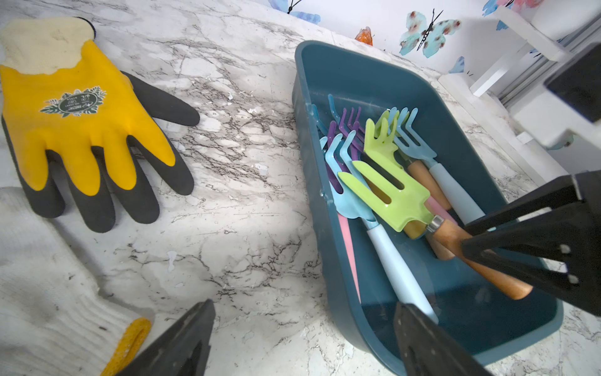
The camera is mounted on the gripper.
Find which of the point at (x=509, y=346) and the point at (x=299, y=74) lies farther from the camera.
the point at (x=299, y=74)
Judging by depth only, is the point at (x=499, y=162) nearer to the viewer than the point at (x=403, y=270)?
no
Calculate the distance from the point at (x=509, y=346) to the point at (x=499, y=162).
440mm
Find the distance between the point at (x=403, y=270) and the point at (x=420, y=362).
142mm
